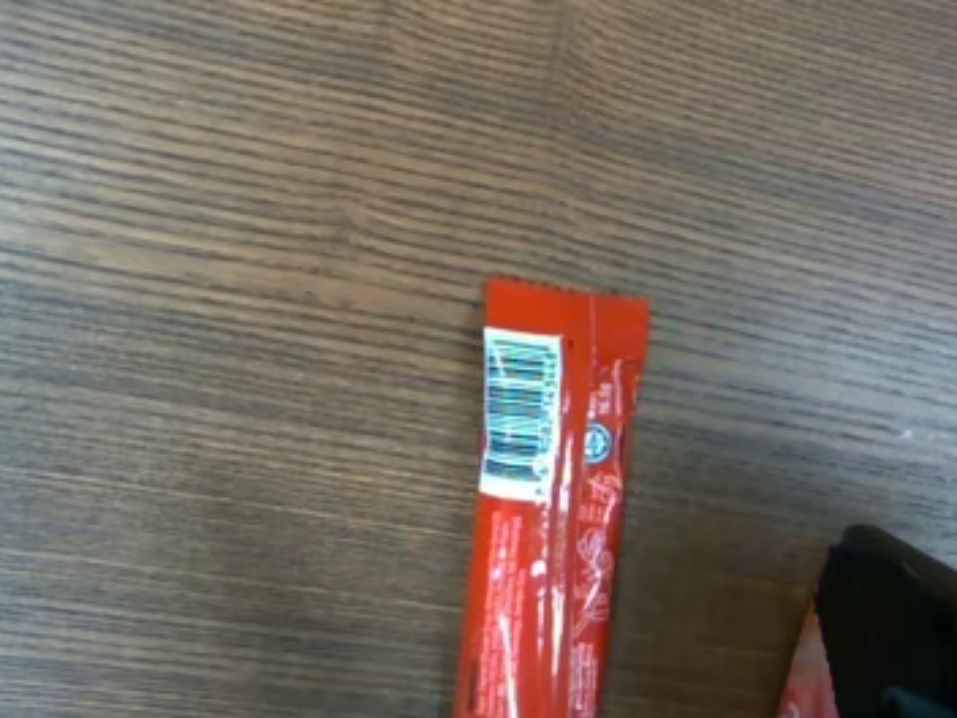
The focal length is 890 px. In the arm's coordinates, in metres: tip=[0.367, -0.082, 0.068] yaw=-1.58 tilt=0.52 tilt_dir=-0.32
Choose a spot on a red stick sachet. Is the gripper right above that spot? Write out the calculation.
Red stick sachet: at (550, 537)
Going straight down, the gripper lands at: (313, 451)
Error right in the image: about 0.046 m
Error up in the image: about -0.017 m
Image right, in the arm's axes = (cos(yaw), sin(yaw)) = (cos(-1.58), sin(-1.58)) = (-0.009, -1.000)
Image up, in the arm's axes = (-sin(yaw), cos(yaw)) = (1.000, -0.009)
Move = error right * image right + error up * image up = 0.046 * (-0.009, -1.000) + (-0.017) * (1.000, -0.009) = (-0.017, -0.046) m
New position = tip + move = (0.367, -0.082) + (-0.017, -0.046) = (0.350, -0.128) m
Length of the move = sqrt((-0.017)^2 + (-0.046)^2) = 0.049 m
Lined up (within 0.02 m)? 0.049 >= 0.02, so no
